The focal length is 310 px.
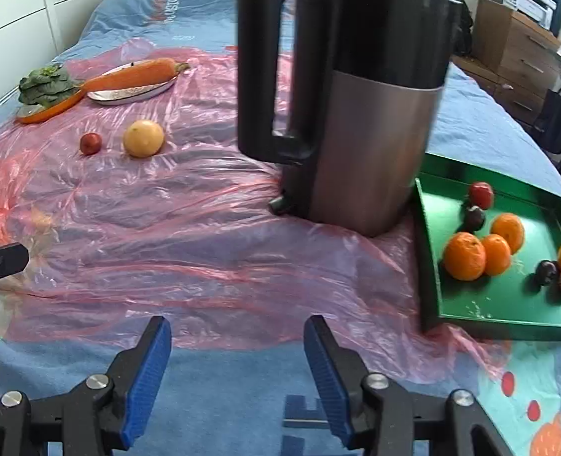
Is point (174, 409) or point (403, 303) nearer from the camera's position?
point (174, 409)

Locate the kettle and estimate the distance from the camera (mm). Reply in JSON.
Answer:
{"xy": [351, 96], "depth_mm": 201}

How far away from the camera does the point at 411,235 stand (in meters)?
0.294

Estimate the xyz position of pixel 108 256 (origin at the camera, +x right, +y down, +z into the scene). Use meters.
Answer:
(-0.159, 0.026, 0.253)

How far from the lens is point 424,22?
0.492ft

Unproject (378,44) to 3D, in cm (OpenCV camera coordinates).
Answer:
(6.8, -11.9, 16.7)

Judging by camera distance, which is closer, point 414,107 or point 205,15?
point 414,107

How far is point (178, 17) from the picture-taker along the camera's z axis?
936mm

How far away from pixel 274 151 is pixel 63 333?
22.6cm

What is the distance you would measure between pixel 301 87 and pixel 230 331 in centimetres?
19.1

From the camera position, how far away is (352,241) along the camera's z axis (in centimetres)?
26.8

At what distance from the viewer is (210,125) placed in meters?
0.381

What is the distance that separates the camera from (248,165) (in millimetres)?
347

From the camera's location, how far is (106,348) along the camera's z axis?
0.196m

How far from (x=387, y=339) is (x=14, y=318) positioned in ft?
1.092

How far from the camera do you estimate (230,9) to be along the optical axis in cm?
92.2

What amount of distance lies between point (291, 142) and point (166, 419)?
8.89 inches

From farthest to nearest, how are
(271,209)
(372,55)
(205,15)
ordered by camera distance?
(205,15) → (271,209) → (372,55)
